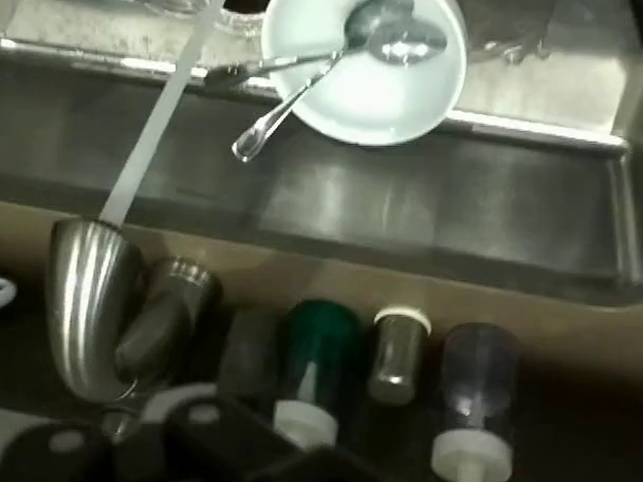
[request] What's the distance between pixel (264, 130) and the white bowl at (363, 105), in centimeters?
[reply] I'd say 8.3 cm.
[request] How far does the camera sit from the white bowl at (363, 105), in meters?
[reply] Depth: 0.620 m.
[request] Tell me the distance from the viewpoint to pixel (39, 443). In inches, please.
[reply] Around 4.2 in.
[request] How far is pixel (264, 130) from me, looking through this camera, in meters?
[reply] 0.638 m from the camera.
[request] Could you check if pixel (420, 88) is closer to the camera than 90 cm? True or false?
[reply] true
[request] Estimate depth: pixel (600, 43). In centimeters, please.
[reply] 56.7 cm.
